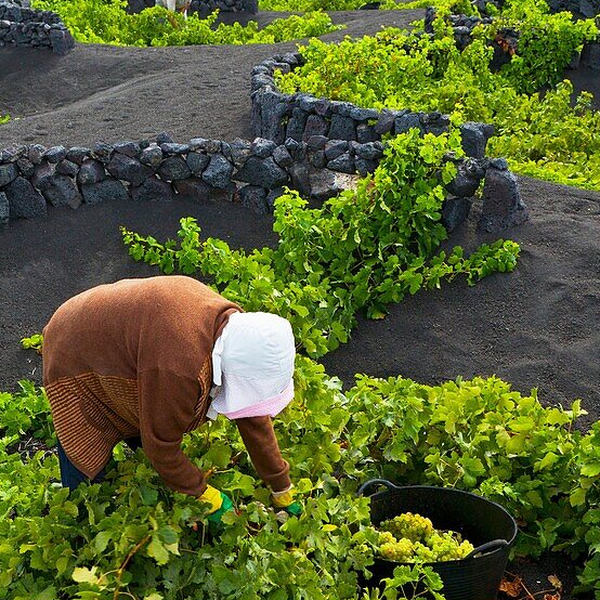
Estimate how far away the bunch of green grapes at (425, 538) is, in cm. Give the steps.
Endpoints: (377, 547), (474, 547)
Actual size: about 40.1 cm
Apparent size = 474 - 377 = 97 px
Focal length: about 810 px
Distance from the camera = focal length * actual size / apparent size = 810 * 40.1 / 97 = 334.9 cm
